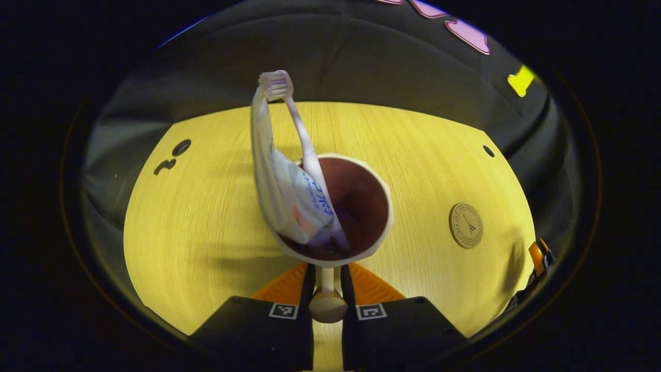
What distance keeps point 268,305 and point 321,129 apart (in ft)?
0.950

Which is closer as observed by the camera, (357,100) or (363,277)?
(363,277)

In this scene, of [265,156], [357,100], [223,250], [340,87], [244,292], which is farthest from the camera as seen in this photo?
[357,100]

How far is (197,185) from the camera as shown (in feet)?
0.651

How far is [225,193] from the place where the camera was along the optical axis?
0.649 feet

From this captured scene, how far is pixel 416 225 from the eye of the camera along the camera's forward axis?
0.199m

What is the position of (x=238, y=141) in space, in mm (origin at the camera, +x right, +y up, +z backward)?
(-162, 98, -251)

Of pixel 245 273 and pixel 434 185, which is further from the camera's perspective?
pixel 434 185

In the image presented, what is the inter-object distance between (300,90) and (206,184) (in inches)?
10.86

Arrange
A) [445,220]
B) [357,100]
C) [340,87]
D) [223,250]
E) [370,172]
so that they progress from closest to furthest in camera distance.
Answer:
[370,172] → [223,250] → [445,220] → [340,87] → [357,100]

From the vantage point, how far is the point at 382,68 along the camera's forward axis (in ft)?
0.741

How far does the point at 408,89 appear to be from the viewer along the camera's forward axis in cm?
27.7

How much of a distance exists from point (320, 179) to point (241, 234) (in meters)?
0.141

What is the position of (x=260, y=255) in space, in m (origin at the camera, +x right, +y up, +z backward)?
(-0.079, -0.085, -0.164)

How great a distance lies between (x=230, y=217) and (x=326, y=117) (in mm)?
267

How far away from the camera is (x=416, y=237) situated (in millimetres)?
189

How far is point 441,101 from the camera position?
0.967 ft

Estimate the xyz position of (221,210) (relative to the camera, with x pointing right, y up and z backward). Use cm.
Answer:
(-14.4, -3.1, -18.5)

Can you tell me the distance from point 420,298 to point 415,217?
0.162 metres

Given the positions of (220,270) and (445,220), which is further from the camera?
(445,220)

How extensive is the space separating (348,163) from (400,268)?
160 mm

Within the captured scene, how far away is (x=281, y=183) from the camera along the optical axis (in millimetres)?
75

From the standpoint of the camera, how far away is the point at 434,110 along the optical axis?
1.104 ft
